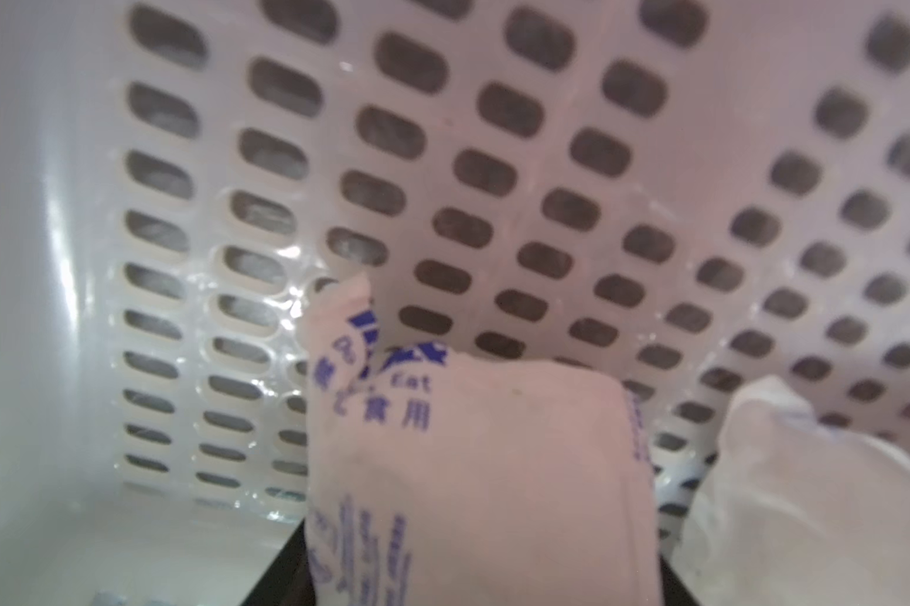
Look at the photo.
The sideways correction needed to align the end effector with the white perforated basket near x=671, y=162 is 34 millimeters to the right.
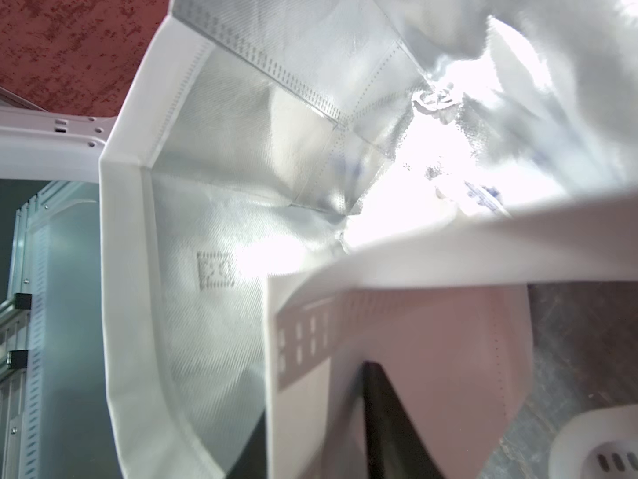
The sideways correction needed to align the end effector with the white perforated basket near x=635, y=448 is 228 millimeters to the right.
